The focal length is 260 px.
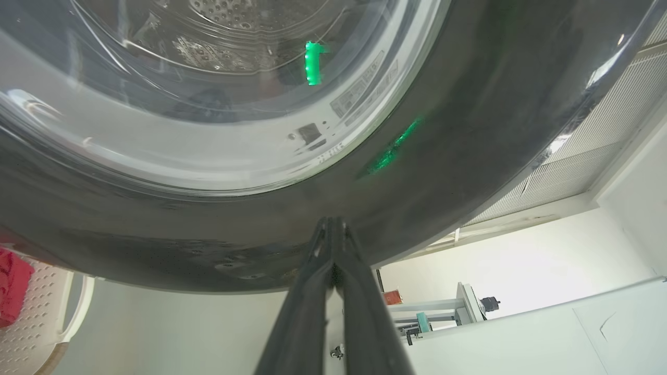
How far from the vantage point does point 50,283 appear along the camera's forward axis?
11.91 inches

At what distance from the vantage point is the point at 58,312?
11.36 inches

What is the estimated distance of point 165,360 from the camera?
0.511 m
